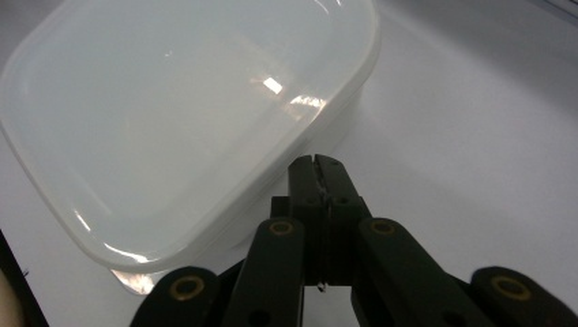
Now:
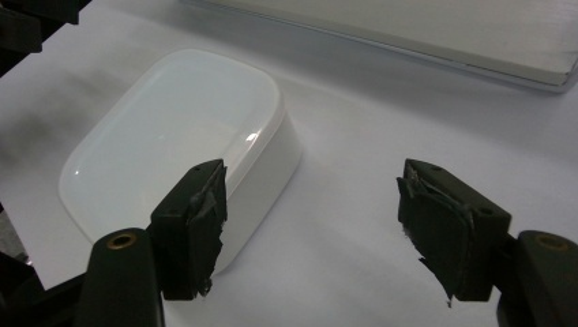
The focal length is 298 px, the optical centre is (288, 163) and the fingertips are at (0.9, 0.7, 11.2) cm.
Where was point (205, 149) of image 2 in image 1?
[232, 92]
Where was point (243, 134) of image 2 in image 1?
[302, 89]
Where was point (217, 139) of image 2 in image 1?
[255, 77]
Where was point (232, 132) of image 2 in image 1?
[285, 77]
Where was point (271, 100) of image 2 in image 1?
[360, 48]
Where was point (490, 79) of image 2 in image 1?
out of view
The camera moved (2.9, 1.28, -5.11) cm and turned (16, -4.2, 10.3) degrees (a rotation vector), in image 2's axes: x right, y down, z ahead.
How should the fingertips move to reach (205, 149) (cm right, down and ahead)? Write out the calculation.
In image 1: (232, 92)
Lens distortion: small
With the camera's turn undone = (232, 92) rotated by (-16, 4.2, -10.3) degrees = (251, 185)
Disparity in x = 251 - 205 = 46 px
Pixels from centre = 251 - 288 = -37 px
Depth = (focal length * move right - pixels from centre * move ahead) / disparity = (298 * 2.9 - (-37) * (-5.11)) / 46 = (864.2 - 189.07) / 46 = 675.13 / 46 = 14.7 cm
Right of the camera = (x - centre x) * depth / focal length = (205 - 288) * 14.7 / 298 = -4.1 cm
Down from the camera = (y - centre y) * depth / focal length = (149 - 163) * 14.7 / 298 = -0.7 cm
From the fingertips = (right, down, depth) - fingertips = (-4.1, -0.7, 14.7) - (0.9, 0.7, 11.2) = (-5.0, -1.4, 3.5) cm
Would the fingertips close on that exact spot? no
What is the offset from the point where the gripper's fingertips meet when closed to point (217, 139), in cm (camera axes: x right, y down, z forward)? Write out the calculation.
In image 1: (255, 77)
Lens distortion: small
With the camera's turn undone = (255, 77) rotated by (-16, 4.2, -10.3) degrees = (271, 167)
Disparity in x = 271 - 217 = 54 px
Pixels from centre = 271 - 288 = -17 px
Depth = (focal length * move right - pixels from centre * move ahead) / disparity = (298 * 2.9 - (-17) * (-5.11)) / 54 = (864.2 - 86.87) / 54 = 777.33 / 54 = 14.4 cm
Right of the camera = (x - centre x) * depth / focal length = (217 - 288) * 14.4 / 298 = -3.4 cm
Down from the camera = (y - centre y) * depth / focal length = (139 - 163) * 14.4 / 298 = -1.2 cm
From the fingertips = (right, down, depth) - fingertips = (-3.4, -1.2, 14.4) - (0.9, 0.7, 11.2) = (-4.3, -1.9, 3.2) cm
Would the fingertips close on that exact spot? no
